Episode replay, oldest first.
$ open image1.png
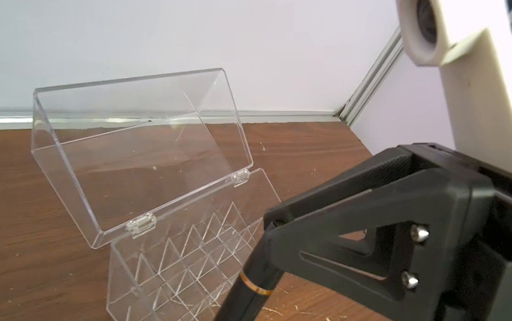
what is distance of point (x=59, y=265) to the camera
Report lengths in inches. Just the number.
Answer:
11.3
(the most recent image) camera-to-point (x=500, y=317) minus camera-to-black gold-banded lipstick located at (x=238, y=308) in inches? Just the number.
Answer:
-1.7
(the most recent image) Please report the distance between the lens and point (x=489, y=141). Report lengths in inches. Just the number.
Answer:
5.1
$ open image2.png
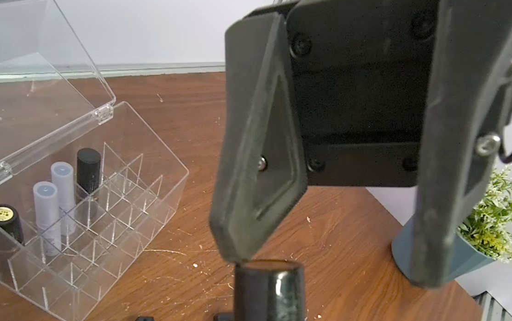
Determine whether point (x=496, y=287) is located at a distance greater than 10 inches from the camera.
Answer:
yes
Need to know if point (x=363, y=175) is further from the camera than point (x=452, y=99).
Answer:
yes
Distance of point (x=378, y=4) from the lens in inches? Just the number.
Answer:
4.2
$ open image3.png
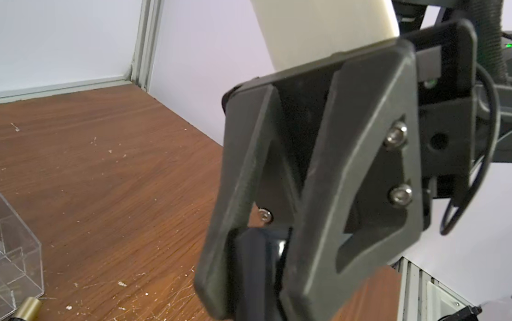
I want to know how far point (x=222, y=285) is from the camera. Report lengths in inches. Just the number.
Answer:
3.0
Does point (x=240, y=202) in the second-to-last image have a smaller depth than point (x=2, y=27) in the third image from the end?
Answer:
yes
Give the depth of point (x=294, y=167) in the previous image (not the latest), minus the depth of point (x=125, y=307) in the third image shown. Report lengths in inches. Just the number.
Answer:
-7.8
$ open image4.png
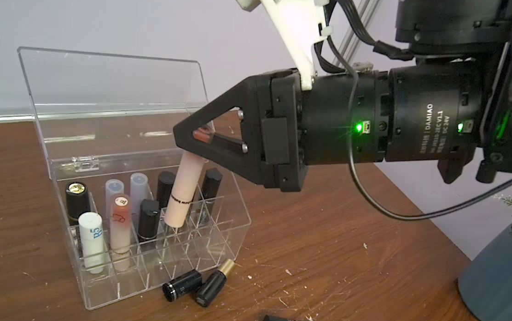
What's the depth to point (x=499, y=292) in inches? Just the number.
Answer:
16.3
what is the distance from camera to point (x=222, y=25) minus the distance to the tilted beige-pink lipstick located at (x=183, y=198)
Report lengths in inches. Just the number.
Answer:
12.8
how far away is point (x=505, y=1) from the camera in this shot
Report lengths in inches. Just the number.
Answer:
6.8
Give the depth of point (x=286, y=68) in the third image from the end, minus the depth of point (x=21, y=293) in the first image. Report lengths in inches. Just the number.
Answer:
-5.4
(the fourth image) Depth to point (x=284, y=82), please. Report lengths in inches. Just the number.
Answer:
7.7
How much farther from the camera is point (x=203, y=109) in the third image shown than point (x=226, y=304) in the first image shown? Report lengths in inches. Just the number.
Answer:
22.9
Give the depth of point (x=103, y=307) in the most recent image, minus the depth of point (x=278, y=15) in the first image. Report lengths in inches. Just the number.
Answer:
-9.4
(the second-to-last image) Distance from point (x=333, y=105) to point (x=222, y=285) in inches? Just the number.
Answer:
2.3
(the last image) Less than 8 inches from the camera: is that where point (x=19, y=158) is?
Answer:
no
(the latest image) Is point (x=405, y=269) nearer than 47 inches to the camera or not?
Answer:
yes
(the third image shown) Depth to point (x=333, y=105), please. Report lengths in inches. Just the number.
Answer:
3.8
